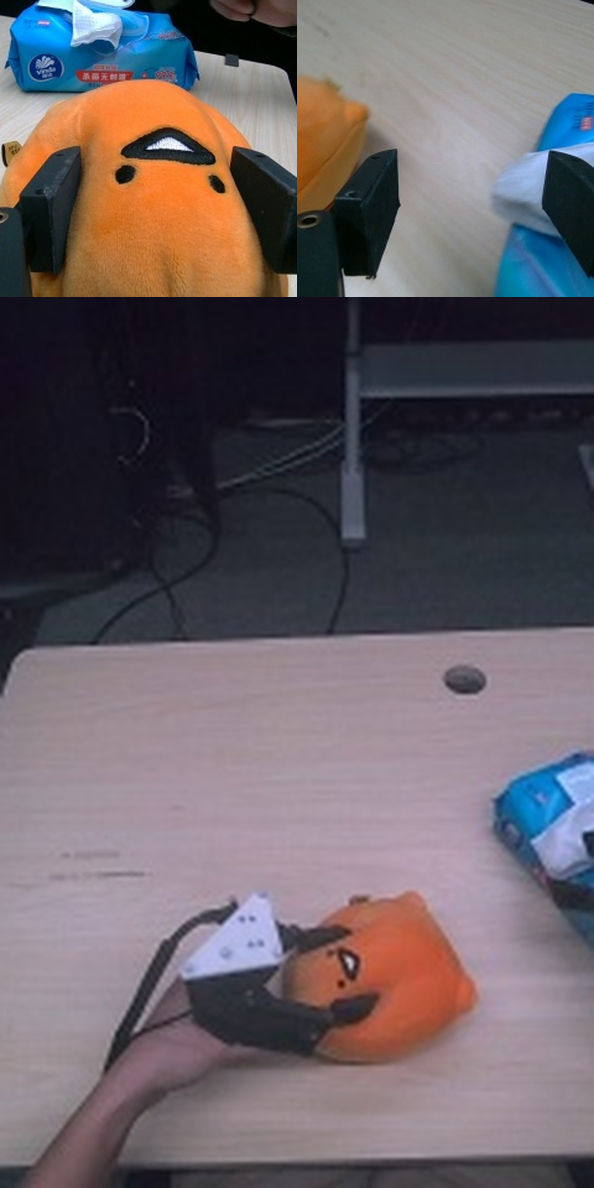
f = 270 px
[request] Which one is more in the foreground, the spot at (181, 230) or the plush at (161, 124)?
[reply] the spot at (181, 230)
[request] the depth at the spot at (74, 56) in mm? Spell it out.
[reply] two hundred seventy-two millimetres
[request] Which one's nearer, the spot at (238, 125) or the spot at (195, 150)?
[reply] the spot at (195, 150)
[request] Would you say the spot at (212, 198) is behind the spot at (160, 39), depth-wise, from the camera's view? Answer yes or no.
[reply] no
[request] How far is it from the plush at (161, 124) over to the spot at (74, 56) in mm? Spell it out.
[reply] two hundred nine millimetres
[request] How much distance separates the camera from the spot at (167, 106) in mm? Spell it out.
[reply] one hundred thirteen millimetres
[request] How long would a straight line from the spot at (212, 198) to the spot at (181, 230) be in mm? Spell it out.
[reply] fifteen millimetres
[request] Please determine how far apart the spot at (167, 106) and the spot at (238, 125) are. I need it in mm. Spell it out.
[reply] one hundred ninety-six millimetres
